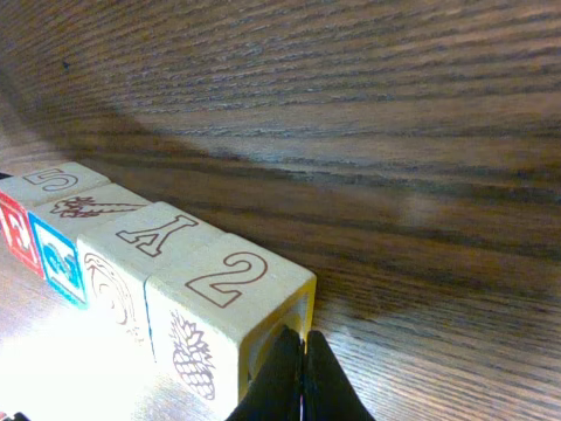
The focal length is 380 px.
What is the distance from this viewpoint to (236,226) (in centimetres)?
11.2

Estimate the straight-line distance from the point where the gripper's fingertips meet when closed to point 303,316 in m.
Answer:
0.008

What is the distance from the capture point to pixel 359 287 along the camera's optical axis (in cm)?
9.1

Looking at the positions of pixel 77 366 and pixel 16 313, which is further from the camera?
pixel 16 313

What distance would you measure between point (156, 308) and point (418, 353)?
0.208 feet

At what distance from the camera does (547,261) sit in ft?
0.208

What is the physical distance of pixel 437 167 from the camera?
0.229 ft

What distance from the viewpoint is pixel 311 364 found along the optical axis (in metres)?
0.073

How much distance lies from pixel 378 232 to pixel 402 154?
0.019 metres

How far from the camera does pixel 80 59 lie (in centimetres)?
13.2

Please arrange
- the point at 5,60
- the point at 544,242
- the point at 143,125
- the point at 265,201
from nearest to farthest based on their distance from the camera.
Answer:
the point at 544,242
the point at 265,201
the point at 143,125
the point at 5,60

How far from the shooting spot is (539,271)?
2.56 inches

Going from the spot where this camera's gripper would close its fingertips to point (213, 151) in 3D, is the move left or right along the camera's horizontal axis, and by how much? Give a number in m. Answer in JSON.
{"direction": "left", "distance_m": 0.023}

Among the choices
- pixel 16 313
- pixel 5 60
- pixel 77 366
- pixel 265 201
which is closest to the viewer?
pixel 265 201

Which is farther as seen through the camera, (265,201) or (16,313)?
(16,313)

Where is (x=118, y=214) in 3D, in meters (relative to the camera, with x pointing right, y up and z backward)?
(-0.052, -0.001, -0.124)

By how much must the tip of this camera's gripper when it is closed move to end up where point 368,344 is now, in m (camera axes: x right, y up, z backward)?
(0.018, 0.000, -0.001)

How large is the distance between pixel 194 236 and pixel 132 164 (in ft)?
0.142

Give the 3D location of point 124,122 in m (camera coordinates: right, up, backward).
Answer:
(-0.052, 0.029, -0.129)

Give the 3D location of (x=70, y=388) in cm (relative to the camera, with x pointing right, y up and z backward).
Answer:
(-16.5, -14.1, -30.6)

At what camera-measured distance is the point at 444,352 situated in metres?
0.083

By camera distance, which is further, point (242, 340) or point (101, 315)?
point (101, 315)

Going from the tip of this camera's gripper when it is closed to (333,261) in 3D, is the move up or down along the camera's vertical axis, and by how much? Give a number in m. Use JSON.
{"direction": "up", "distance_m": 0.022}

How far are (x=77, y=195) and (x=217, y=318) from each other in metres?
0.081

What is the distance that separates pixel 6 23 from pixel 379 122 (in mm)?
164

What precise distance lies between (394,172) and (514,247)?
0.085 ft

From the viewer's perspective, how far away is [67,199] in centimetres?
13.1
